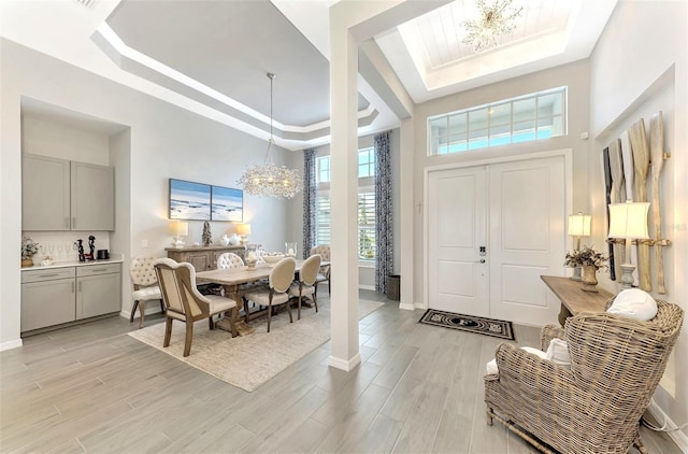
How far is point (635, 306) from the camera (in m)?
1.442
